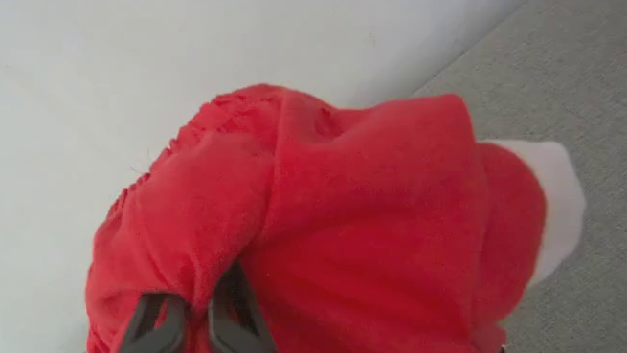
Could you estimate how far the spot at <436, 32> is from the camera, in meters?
0.527 m

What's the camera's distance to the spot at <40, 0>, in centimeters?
30.8 cm

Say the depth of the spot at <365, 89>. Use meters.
0.536 m

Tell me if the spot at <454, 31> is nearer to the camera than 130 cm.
Yes

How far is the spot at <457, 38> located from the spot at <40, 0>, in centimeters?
41.8 cm

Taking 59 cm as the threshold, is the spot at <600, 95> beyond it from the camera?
No

